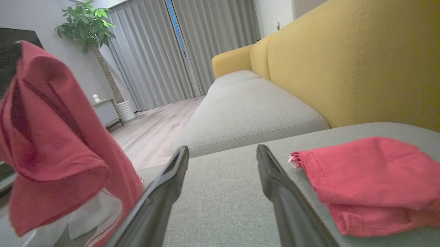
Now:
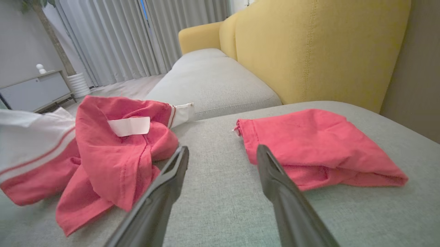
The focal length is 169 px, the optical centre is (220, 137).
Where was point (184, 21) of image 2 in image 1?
[216, 48]
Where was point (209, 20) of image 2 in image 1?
[239, 45]
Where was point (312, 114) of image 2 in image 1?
[377, 143]
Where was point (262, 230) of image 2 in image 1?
out of view
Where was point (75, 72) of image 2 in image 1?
[123, 99]
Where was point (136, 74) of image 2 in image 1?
[174, 98]
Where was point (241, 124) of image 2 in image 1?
[301, 157]
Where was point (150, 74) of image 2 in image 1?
[185, 98]
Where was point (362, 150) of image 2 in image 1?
out of view
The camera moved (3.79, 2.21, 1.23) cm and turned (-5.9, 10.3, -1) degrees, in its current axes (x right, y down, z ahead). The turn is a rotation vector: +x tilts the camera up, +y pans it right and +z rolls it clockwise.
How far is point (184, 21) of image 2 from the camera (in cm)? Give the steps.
In image 1: (216, 48)
Lens distortion: small
Without the rotation = (216, 48) rotated by (5.9, -10.3, 1) degrees = (186, 22)
Parallax in x = 186 - 184 = 2 px, too small to triangulate
Depth by eye ≈ 304.8 cm
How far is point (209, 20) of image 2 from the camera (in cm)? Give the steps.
In image 1: (239, 45)
Lens distortion: small
Without the rotation = (239, 45) rotated by (5.9, -10.3, 1) degrees = (211, 22)
Parallax in x = 211 - 209 = 2 px, too small to triangulate
Depth by eye ≈ 307.5 cm
